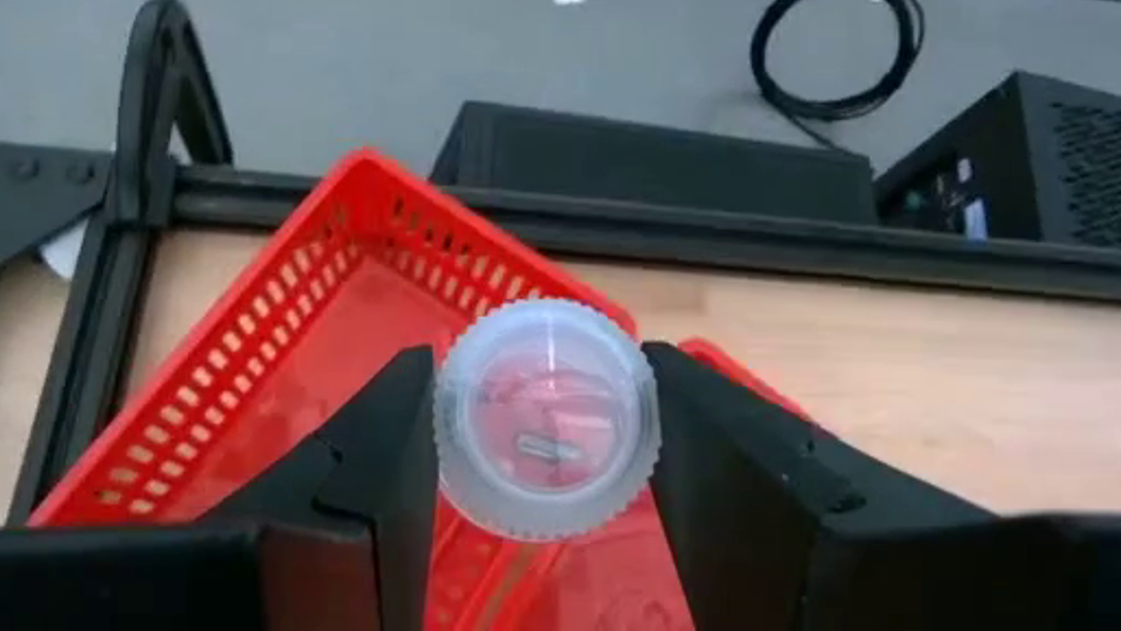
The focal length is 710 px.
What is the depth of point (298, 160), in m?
1.222
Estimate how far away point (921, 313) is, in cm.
30.0
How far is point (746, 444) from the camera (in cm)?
7.1
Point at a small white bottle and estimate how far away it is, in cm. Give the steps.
Pixel: (545, 418)
Endpoints: (547, 300), (547, 540)
Apparent size = 540 - 300 = 240 px
Physical size ≈ 3.4 cm
Depth = focal length · physical size / apparent size = 710 · 3.4 / 240 = 10.1 cm
